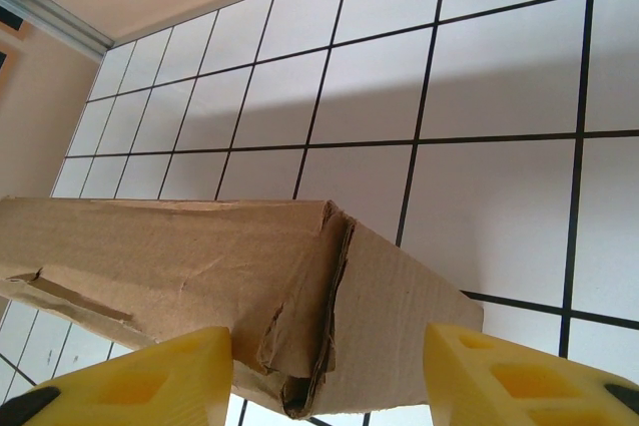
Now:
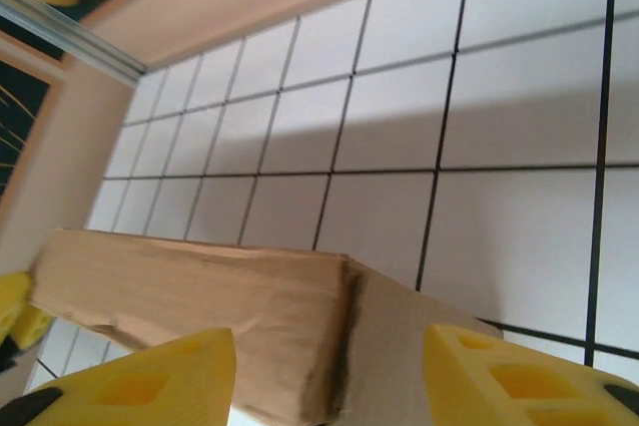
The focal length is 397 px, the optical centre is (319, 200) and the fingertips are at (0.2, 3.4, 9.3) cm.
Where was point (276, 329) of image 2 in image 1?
[241, 268]
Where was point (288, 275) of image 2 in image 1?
[263, 219]
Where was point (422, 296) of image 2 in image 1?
[408, 257]
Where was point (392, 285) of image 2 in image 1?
[378, 239]
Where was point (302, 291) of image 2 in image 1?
[278, 232]
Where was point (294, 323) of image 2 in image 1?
[264, 262]
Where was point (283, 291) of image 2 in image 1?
[255, 234]
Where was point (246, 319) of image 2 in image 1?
[205, 261]
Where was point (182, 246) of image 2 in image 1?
[149, 203]
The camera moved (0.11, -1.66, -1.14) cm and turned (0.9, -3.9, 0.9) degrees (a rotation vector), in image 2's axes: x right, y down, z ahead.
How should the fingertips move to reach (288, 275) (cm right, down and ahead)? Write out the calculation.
In image 1: (263, 219)
Lens distortion: small
Corrected for the turn = (263, 219) rotated by (-0.9, 3.9, -0.9) degrees = (291, 226)
Parallax in y = 226 - 275 = -49 px
Pixels from centre = 226 - 200 = 26 px
Depth = (focal length · move down - pixels from centre · move ahead) / parallax = (397 · (-1.66) - 26 · (-1.14)) / (-49) = (-659.02 - (-29.64)) / (-49) = -629.38 / (-49) = 12.8 cm
Right of the camera = (x - centre x) · depth / focal length = (288 - 319) · 12.8 / 397 = -1.0 cm
Down from the camera = (y - centre y) · depth / focal length = (275 - 200) · 12.8 / 397 = 2.4 cm
Offset = (right, down, depth) - fingertips = (-1.0, 2.4, 12.8) - (0.2, 3.4, 9.3) = (-1.2, -1.0, 3.5) cm
If I closed now, would that point be between the fingertips? no
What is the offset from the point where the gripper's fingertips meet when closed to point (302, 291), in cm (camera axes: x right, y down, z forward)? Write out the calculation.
In image 1: (278, 232)
Lens distortion: small
Corrected for the turn = (278, 232) rotated by (-0.9, 3.9, -0.9) degrees = (306, 239)
Parallax in y = 239 - 291 = -52 px
Pixels from centre = 239 - 200 = 39 px
Depth = (focal length · move down - pixels from centre · move ahead) / parallax = (397 · (-1.66) - 39 · (-1.14)) / (-52) = (-659.02 - (-44.46)) / (-52) = -614.56 / (-52) = 11.8 cm
Right of the camera = (x - centre x) · depth / focal length = (302 - 319) · 11.8 / 397 = -0.5 cm
Down from the camera = (y - centre y) · depth / focal length = (291 - 200) · 11.8 / 397 = 2.7 cm
Offset = (right, down, depth) - fingertips = (-0.5, 2.7, 11.8) - (0.2, 3.4, 9.3) = (-0.7, -0.7, 2.5) cm
If I closed now, would that point be between the fingertips? no
